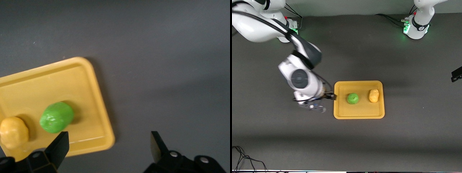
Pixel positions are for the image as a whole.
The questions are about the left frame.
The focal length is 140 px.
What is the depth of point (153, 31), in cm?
32.3
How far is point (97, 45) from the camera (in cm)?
33.6
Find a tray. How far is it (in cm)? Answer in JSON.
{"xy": [77, 77], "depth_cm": 35.8}
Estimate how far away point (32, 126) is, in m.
0.401
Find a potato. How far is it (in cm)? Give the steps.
Position in the image: (14, 132)
Opposite edges: (14, 117), (14, 148)
Span in pixels = 148 - 117 = 31 px
Real span ≈ 8.5 cm
Depth = focal length · real span / span in pixels = 140 · 8.5 / 31 = 38.4 cm
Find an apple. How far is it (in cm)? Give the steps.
Position in the image: (56, 117)
Opposite edges: (44, 129), (68, 105)
Span in pixels = √((68 - 44)² + (129 - 105)²) = 34 px
Real span ≈ 7.9 cm
Depth = focal length · real span / span in pixels = 140 · 7.9 / 34 = 32.5 cm
